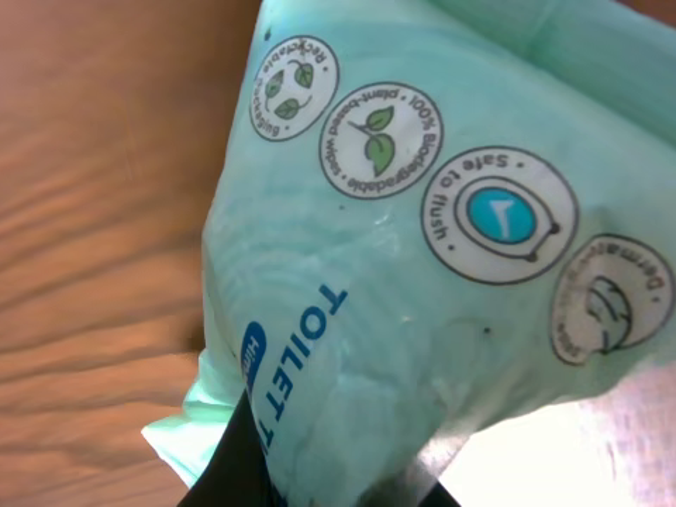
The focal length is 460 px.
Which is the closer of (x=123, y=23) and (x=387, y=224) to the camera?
(x=387, y=224)

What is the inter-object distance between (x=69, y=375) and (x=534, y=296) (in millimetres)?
141

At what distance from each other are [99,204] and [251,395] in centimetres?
8.8

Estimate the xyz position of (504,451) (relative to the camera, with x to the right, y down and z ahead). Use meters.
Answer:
(0.041, 0.049, 0.117)

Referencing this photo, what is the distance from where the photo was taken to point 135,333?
133mm

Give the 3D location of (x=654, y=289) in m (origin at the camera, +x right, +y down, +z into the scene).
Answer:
(0.053, 0.006, 0.081)

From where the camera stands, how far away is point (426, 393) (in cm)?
6.2

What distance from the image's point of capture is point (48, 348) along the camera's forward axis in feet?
0.463

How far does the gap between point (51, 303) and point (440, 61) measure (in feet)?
0.432

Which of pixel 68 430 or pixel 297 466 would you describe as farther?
pixel 68 430

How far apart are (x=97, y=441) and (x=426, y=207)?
5.42 inches

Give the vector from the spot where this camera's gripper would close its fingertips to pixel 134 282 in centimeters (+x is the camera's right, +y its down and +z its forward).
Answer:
(-5.1, -2.6, 3.5)

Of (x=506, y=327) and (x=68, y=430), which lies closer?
(x=506, y=327)

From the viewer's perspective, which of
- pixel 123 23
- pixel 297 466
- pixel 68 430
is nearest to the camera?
pixel 297 466

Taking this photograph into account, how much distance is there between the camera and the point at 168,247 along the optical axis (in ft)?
0.409

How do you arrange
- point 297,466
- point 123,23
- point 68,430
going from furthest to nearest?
point 68,430 > point 123,23 > point 297,466

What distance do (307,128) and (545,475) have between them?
10.2 centimetres

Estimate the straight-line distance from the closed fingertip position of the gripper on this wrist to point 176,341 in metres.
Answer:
0.054

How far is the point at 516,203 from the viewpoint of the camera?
0.071 meters

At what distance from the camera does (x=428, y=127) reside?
7.5cm

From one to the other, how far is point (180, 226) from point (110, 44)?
0.051m

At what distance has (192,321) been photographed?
0.128 meters

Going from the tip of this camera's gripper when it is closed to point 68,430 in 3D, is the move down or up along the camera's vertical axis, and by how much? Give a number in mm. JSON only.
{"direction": "down", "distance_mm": 25}

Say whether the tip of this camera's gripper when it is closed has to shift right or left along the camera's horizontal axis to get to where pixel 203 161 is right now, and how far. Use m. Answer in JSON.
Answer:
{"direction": "left", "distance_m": 0.027}

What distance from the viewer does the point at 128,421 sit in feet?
0.461

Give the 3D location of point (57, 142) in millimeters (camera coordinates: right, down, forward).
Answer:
(-81, -32, 125)

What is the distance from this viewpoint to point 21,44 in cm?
12.0
